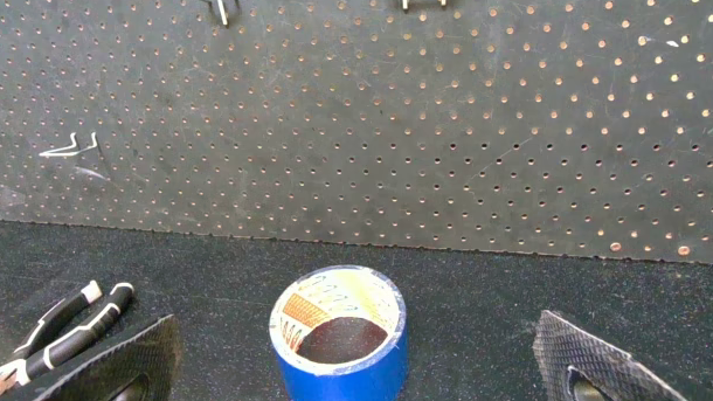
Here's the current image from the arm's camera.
camera range to the point at (410, 99) (cm) ... 32.3
the point at (45, 117) camera distance (cm) ... 41.9
Distance (the point at (606, 167), the point at (214, 340)) (cm) ... 34.5
distance between the point at (45, 117) and the point at (217, 179) (cm) ... 20.9
the point at (606, 167) z-depth (cm) ... 30.9
